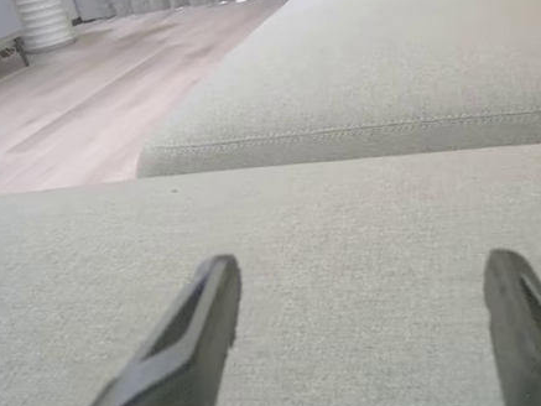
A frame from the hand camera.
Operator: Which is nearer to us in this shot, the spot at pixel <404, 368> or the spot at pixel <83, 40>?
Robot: The spot at pixel <404, 368>.
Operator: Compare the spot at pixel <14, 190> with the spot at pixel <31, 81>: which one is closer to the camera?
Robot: The spot at pixel <14, 190>.
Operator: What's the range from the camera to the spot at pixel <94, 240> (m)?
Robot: 0.40m.
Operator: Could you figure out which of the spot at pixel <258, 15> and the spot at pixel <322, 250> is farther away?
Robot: The spot at pixel <258, 15>.
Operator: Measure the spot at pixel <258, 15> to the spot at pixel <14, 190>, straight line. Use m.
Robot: 1.94m.
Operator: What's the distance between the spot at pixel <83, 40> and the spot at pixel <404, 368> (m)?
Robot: 3.70m.
